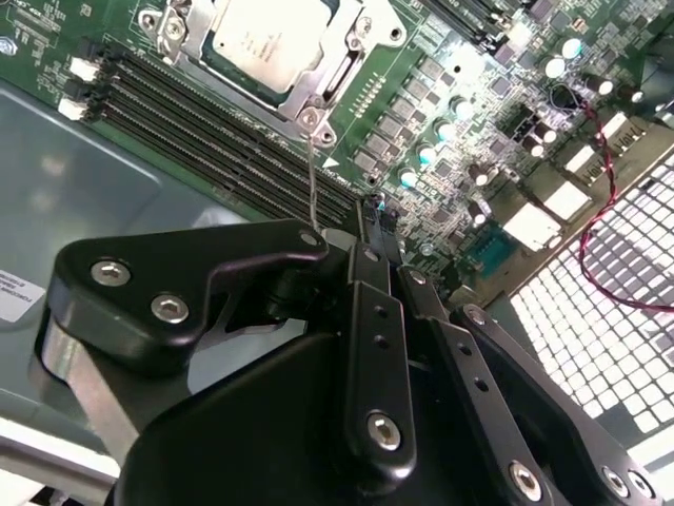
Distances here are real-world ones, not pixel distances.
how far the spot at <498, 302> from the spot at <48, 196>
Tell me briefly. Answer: About 21.1cm apart.
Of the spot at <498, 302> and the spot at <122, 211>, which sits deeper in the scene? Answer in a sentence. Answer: The spot at <498, 302> is deeper.
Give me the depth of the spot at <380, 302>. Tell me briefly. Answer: Roughly 9.9cm from the viewpoint.
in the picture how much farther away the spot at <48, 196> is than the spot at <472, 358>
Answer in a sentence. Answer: The spot at <48, 196> is 7.2cm farther back.
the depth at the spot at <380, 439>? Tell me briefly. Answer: Depth: 6.4cm.
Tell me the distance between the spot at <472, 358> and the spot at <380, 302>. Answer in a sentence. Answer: I get 2.4cm.
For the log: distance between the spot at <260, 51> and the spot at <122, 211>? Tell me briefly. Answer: 9.3cm
